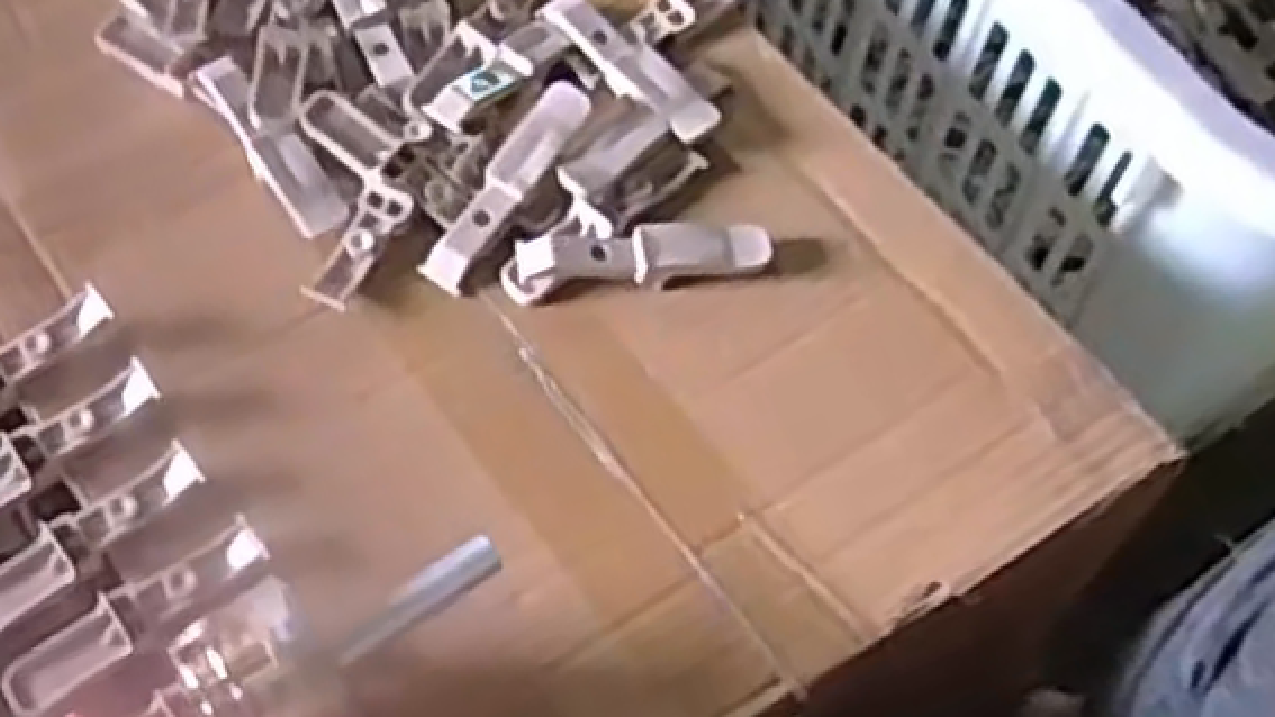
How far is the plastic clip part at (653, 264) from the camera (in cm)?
60.5
